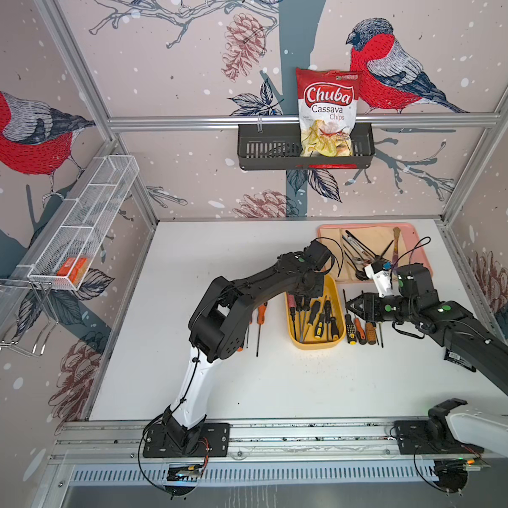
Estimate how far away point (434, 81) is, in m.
0.895
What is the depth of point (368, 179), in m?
1.175
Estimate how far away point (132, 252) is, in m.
1.148
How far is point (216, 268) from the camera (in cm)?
109.0
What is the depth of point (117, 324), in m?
0.994
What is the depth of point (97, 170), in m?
0.867
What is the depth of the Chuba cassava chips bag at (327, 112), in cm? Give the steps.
Actual size: about 23.6 cm
Edge pixels: (327, 68), (327, 157)
Size in pixels = 157 - 68 = 89 px
Focal length: about 310 px
Distance = focal length * actual size / size in pixels = 310 * 23.6 / 89 = 82.2 cm
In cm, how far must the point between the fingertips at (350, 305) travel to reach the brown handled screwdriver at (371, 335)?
15.8
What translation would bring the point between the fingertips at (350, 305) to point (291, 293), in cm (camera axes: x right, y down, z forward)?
-15.3, -2.1, 7.5
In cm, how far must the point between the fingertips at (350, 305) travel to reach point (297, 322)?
19.9
